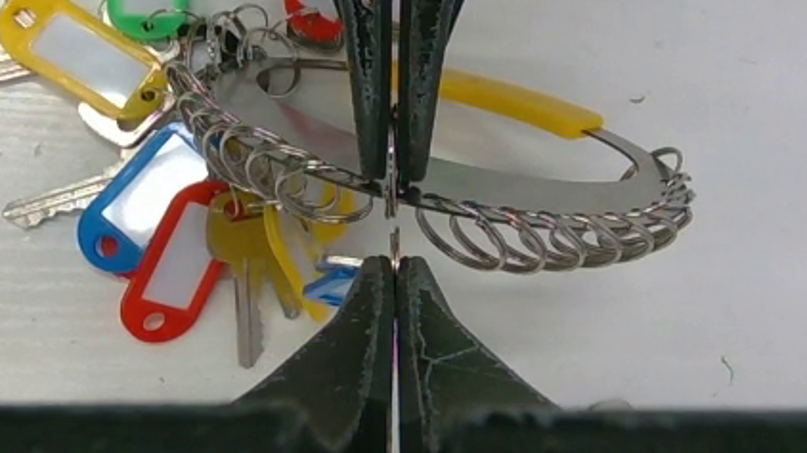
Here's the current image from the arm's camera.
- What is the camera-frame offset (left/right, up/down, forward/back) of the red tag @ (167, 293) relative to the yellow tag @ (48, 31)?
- right: 1.4 inches, down: 2.9 inches, back: 0.1 inches
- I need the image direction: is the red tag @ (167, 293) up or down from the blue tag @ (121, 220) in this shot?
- down
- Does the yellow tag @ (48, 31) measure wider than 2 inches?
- nope
